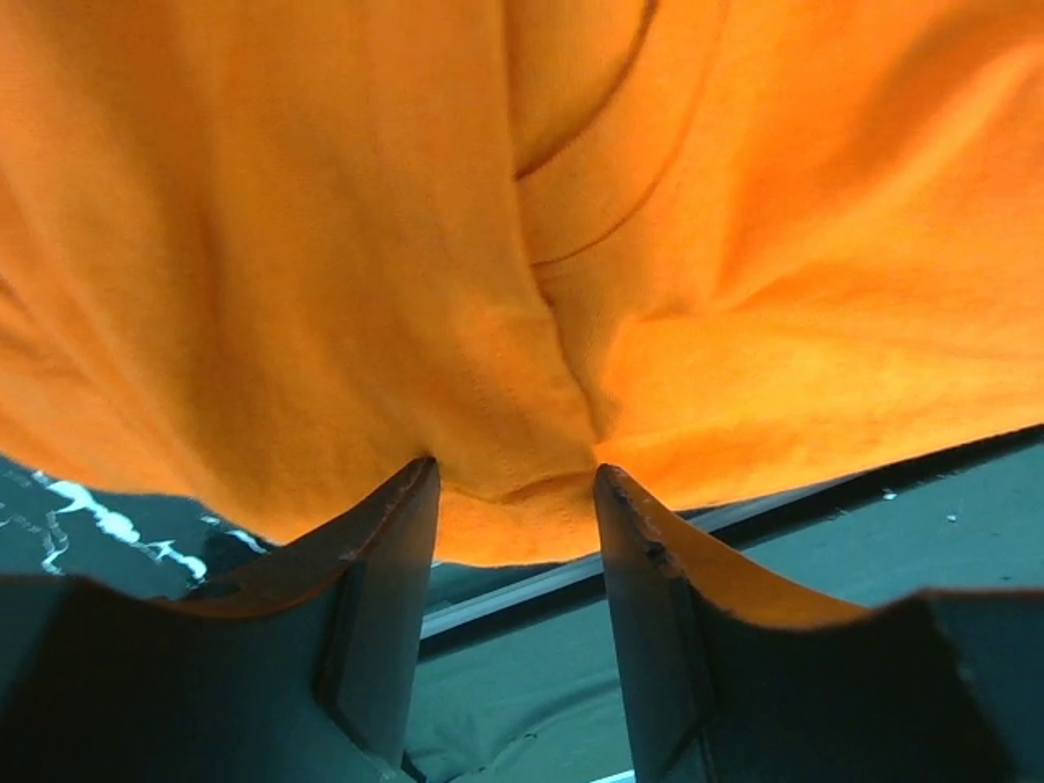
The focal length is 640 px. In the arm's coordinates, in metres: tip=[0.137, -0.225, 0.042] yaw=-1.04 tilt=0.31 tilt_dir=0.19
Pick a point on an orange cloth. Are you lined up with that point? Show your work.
Orange cloth: pixel (715, 248)
Spot straight below the gripper: (516, 479)
Error right in the picture ≈ 0.036 m
Error up in the picture ≈ 0.058 m
Picture right, in the arm's axes = (cos(yaw), sin(yaw)) = (cos(-1.04), sin(-1.04)) = (0.506, -0.862)
Picture up, in the arm's axes = (-sin(yaw), cos(yaw)) = (0.862, 0.506)
Move = error right · picture right + error up · picture up = 0.036 · (0.506, -0.862) + 0.058 · (0.862, 0.506) = (0.068, -0.002) m
Target = tip + move = (0.137, -0.225) + (0.068, -0.002) = (0.205, -0.227) m
Length of the move = √(0.068² + (-0.002)²) = 0.068 m
Lined up (within 0.02 m)? 0.068 ≥ 0.02, so no
